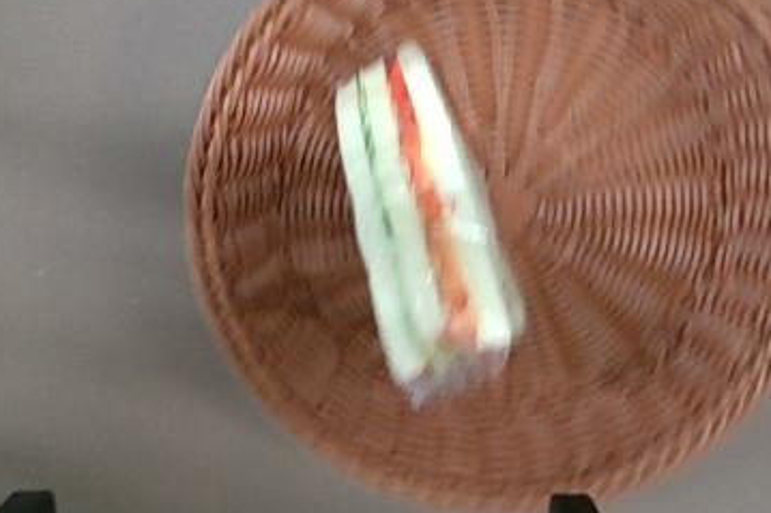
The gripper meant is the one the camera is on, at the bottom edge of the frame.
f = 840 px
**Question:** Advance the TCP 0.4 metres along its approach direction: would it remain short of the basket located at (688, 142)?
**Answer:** No.

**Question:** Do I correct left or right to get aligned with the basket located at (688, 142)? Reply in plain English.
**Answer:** In the photo, the basket located at (688, 142) is found to the right of the gripper.

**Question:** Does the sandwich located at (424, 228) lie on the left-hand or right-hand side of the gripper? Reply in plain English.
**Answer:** The sandwich located at (424, 228) lies to the gripper's right.

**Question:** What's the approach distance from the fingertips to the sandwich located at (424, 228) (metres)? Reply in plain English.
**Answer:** Depth-wise, along the approach, the sandwich located at (424, 228) lies in front of the fingers by 0.176 metres.

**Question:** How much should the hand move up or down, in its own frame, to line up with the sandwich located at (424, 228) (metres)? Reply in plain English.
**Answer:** The TCP, moving up or down in the gripper's own frame to center on the sandwich located at (424, 228), needs to go 0.028 metres up.

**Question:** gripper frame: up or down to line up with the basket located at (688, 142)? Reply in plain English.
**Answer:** To aim directly at the basket located at (688, 142), the end effector must shift, in its own frame, up.

